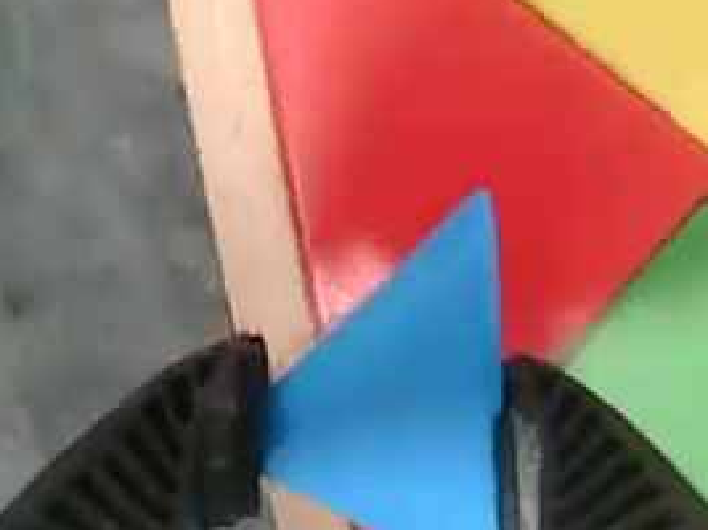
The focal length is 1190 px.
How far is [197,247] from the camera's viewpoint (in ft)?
0.542

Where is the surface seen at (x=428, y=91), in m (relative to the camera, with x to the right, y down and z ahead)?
(0.008, -0.020, 0.135)

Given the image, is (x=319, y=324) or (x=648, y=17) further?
(x=319, y=324)

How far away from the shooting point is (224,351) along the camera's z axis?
128mm

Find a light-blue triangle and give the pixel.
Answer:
[412, 329]

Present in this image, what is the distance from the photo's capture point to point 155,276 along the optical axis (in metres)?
0.168

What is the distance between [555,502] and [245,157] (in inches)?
2.32

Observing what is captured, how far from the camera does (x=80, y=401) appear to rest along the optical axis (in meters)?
0.177

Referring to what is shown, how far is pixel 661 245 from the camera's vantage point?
0.444ft

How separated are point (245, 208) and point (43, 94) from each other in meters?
0.036

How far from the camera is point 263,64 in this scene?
139 mm

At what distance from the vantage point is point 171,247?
6.53 inches

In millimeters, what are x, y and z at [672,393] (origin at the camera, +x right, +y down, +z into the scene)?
(38, 15, 141)

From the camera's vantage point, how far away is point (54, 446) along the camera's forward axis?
0.593 ft
